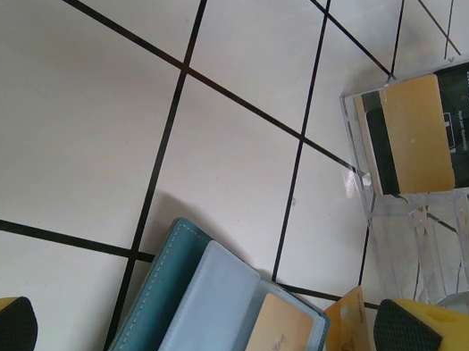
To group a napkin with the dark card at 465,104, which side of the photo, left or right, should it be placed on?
right
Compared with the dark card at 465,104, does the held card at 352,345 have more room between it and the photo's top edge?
yes
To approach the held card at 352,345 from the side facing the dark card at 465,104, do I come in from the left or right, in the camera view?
right
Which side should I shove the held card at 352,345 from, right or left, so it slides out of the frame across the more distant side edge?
right
